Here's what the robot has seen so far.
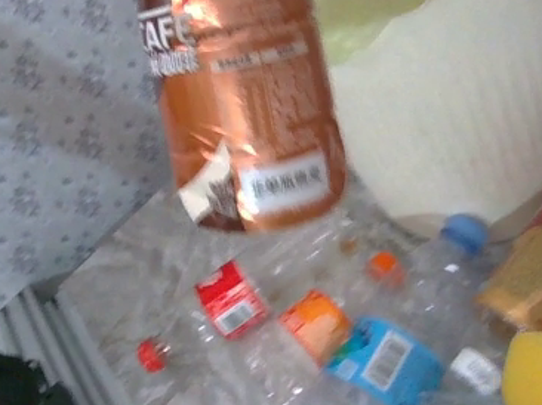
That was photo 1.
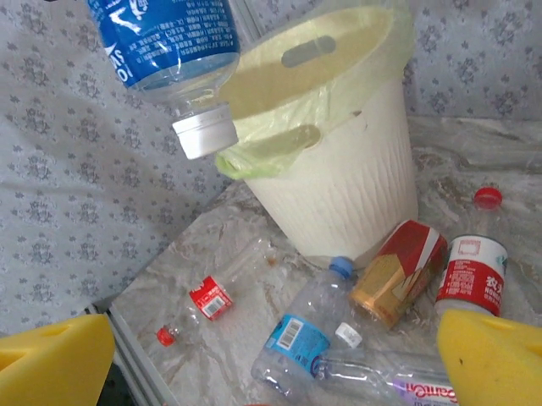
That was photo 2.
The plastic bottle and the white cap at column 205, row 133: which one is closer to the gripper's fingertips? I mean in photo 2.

white cap

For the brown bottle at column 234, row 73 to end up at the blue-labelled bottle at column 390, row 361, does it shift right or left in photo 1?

right

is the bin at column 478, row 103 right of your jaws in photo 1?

yes

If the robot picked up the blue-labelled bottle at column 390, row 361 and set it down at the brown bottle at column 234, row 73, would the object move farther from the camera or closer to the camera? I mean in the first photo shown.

closer

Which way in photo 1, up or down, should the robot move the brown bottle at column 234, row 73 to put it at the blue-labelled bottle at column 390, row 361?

down

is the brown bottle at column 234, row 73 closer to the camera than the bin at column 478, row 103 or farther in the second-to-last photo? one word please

closer

